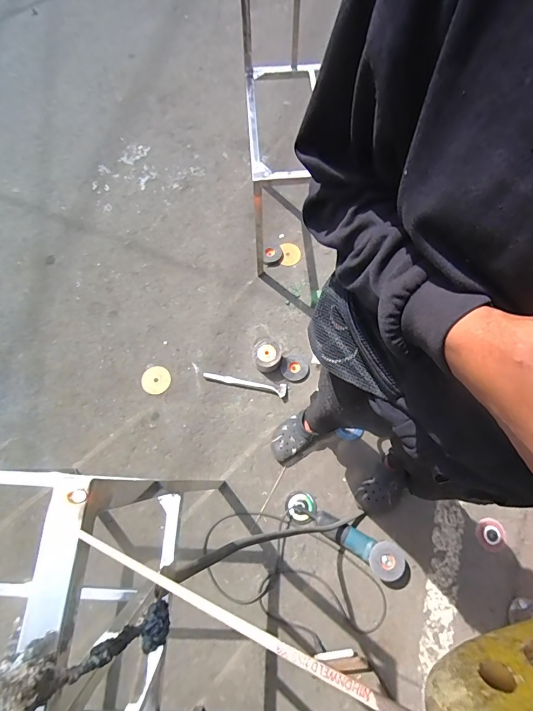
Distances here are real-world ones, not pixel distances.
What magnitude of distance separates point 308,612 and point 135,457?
0.699 metres

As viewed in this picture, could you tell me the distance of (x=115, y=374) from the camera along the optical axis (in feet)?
4.167

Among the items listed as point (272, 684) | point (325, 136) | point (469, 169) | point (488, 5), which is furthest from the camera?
point (272, 684)

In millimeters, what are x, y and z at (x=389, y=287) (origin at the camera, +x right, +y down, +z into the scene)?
(81, -45, 240)

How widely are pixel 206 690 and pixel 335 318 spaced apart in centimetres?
112.0

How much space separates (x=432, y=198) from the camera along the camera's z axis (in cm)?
19.5

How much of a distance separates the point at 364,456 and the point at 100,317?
104.3cm

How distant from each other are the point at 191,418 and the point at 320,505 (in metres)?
0.502

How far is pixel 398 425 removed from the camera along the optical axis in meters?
0.391

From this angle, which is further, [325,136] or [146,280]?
[146,280]

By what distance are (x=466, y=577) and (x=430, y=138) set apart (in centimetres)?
128.2

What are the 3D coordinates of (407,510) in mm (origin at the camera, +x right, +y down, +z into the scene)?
(444, 487, 1150)

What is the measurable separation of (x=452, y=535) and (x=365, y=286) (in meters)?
1.150

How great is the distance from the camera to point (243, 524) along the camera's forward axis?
3.707 feet

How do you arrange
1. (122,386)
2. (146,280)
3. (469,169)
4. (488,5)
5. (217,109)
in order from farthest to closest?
(217,109)
(146,280)
(122,386)
(469,169)
(488,5)

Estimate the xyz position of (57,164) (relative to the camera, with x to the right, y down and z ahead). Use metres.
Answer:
(-0.855, -0.782, 1.493)

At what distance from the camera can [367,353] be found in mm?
375

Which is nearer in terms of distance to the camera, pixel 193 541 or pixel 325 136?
pixel 325 136

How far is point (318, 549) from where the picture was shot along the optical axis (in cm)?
112.5

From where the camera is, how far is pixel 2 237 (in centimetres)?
139.1

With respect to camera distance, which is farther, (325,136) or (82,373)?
(82,373)

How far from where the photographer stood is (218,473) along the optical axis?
117.4 cm

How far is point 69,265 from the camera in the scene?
1.362 meters
